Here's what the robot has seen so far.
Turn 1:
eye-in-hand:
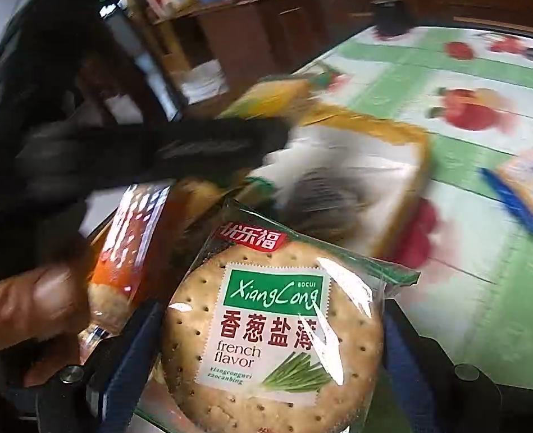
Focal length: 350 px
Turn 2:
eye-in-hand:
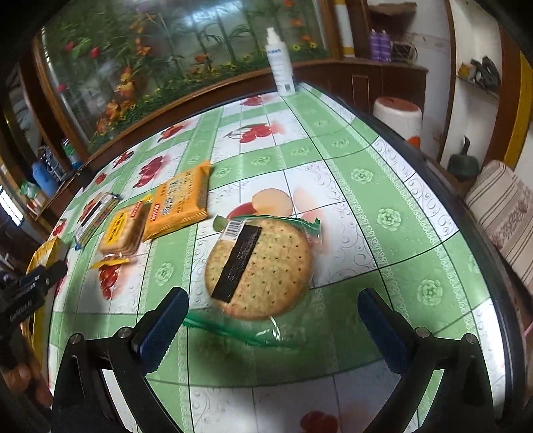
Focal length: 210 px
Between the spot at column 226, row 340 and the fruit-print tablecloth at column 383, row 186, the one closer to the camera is the spot at column 226, row 340.
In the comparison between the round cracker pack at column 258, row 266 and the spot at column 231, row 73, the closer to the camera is the round cracker pack at column 258, row 266.
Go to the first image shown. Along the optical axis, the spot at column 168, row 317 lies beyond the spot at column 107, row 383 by 3.8 cm.
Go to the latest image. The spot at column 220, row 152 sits 27.5 cm from the camera.
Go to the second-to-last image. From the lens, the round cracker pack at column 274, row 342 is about 9.8 cm away.
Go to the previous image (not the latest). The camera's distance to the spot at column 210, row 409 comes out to 9.0 cm.
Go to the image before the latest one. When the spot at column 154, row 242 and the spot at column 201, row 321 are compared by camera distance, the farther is the spot at column 154, row 242.
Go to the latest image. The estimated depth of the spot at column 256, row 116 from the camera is 34.0 cm.
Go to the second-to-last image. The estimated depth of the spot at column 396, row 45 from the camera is 42.9 cm.
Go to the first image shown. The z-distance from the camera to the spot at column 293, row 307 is 10.2 cm.
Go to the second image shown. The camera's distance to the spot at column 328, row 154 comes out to 21.5 cm.
